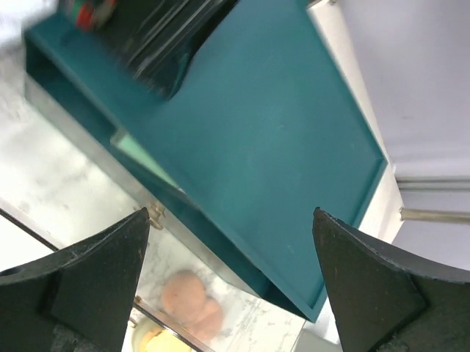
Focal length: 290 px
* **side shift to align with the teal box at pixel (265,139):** 3.1 centimeters to the right
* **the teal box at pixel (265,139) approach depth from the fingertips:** 11.0 centimeters
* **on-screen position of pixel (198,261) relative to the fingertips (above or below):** below
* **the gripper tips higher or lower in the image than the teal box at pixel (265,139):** lower
